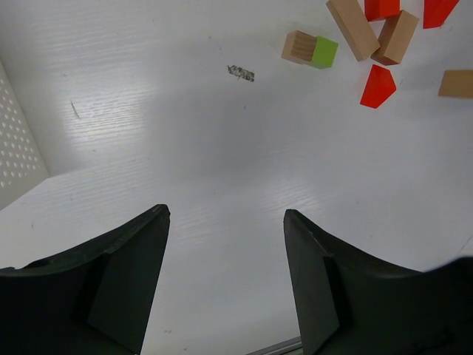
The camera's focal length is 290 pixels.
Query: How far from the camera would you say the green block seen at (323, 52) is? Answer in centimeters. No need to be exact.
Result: 30cm
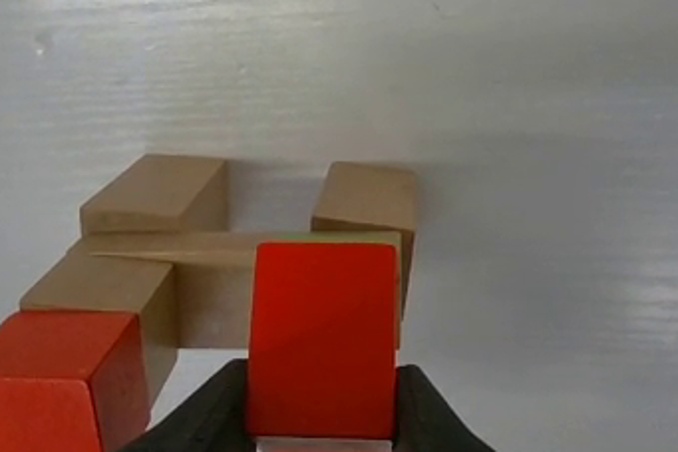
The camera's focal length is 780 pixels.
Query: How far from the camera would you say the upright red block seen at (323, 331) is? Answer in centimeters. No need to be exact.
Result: 13cm
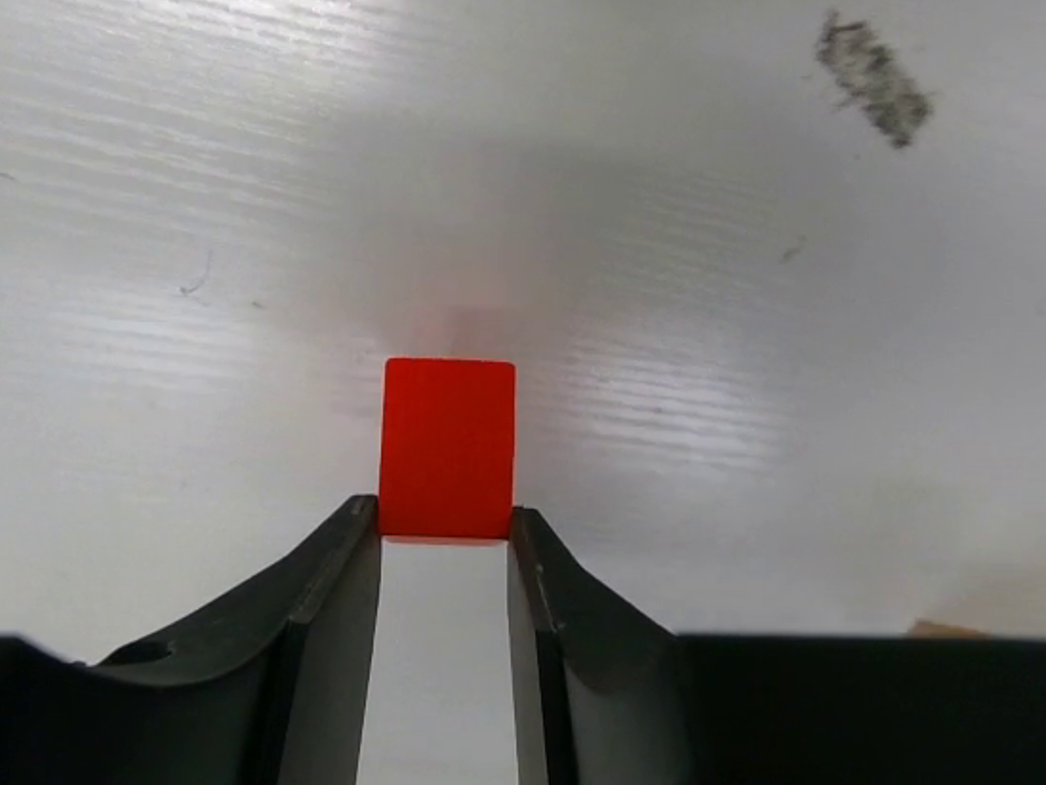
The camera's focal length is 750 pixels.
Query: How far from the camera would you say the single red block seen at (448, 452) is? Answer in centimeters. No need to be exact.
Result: 14cm
